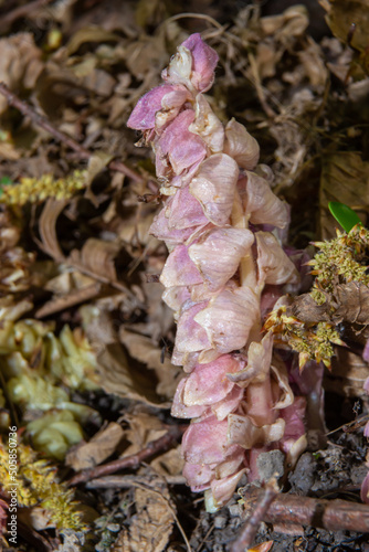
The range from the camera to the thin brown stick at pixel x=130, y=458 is 10.3 inches.
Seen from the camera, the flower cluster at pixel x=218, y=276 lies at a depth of 8.4 inches.
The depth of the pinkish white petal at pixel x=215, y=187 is 8.3 inches.
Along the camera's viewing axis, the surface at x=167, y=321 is 11.7 inches out.
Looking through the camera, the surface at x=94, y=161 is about 12.0 inches away.
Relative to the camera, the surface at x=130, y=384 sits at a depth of 10.9 inches.
